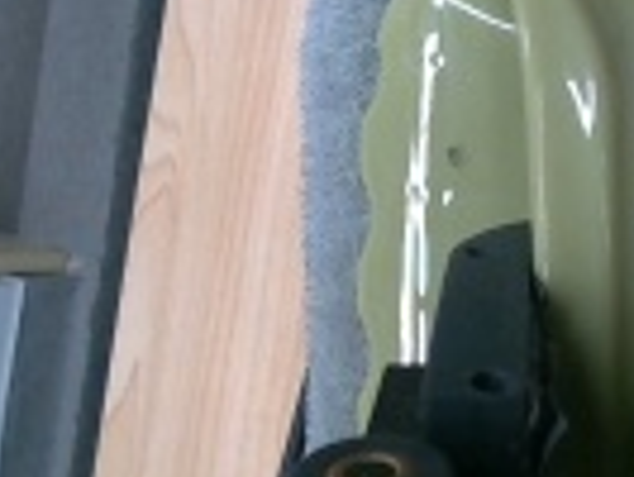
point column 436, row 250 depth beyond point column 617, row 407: 22 mm.
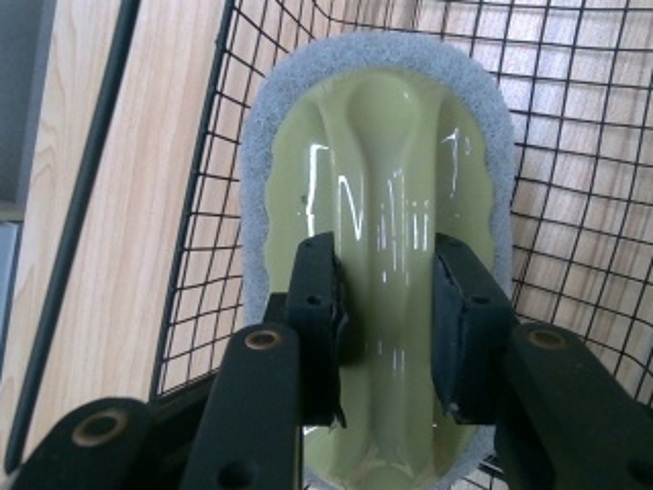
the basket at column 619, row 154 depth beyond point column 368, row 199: 67 mm.
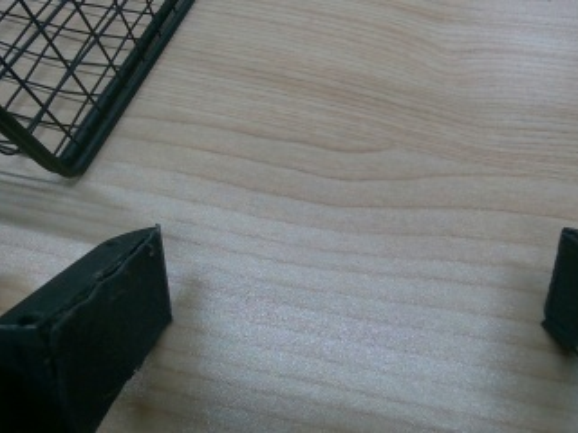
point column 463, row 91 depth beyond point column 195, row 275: 20 mm.
